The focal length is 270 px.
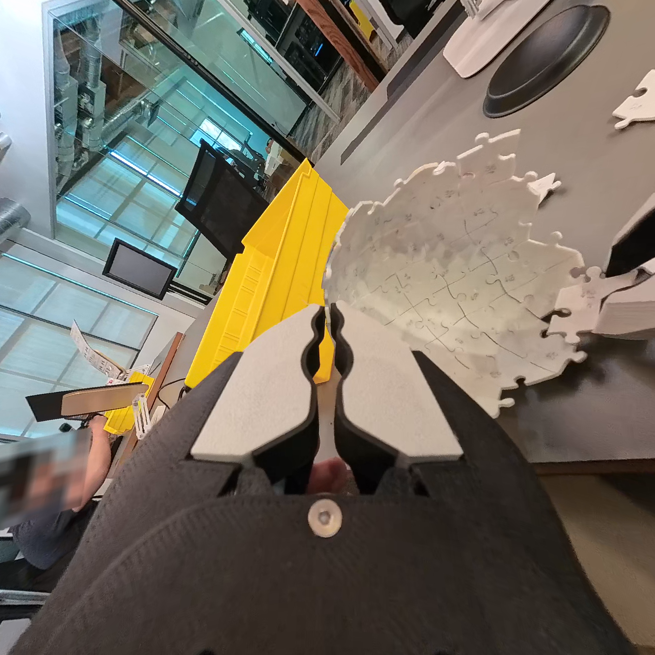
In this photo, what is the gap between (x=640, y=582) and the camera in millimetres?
108

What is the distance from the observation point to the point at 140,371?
1946mm

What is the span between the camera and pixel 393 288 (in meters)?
0.18

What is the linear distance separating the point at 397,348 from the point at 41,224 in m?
5.59

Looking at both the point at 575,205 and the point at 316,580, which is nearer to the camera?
the point at 316,580

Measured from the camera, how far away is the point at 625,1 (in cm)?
20.2

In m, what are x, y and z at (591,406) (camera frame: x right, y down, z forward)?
(0.123, 0.037, 0.128)

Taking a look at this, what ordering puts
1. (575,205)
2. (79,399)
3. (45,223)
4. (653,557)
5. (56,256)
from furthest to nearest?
(56,256) > (45,223) > (79,399) > (575,205) > (653,557)

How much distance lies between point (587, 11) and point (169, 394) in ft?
4.45

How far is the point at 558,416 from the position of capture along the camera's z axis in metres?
0.14

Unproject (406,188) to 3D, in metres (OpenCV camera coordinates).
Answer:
(0.043, -0.075, 0.148)

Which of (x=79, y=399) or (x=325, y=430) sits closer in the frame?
(x=325, y=430)

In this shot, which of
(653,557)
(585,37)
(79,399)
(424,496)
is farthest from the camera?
(79,399)

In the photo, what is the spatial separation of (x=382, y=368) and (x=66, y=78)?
511.8 cm

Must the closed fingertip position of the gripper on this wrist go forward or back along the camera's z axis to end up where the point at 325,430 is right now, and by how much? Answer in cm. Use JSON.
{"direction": "forward", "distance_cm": 12.3}

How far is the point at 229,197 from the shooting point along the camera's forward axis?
116.8 cm

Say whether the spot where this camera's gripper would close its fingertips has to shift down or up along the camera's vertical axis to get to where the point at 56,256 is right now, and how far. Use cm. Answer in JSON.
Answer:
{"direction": "up", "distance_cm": 104.7}

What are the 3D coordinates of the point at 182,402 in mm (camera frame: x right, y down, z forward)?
(-40, 21, 76)

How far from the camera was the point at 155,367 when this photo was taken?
1.67 meters

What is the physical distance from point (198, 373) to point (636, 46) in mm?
508

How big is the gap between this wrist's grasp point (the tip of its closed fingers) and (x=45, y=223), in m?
5.49

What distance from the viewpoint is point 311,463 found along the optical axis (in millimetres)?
225

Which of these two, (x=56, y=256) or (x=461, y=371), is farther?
(x=56, y=256)

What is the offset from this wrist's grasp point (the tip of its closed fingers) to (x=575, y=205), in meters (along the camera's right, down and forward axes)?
(0.154, -0.065, 0.028)

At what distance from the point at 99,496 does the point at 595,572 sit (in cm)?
200.2

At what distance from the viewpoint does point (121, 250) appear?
4.732 feet

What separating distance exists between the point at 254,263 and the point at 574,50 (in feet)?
1.47
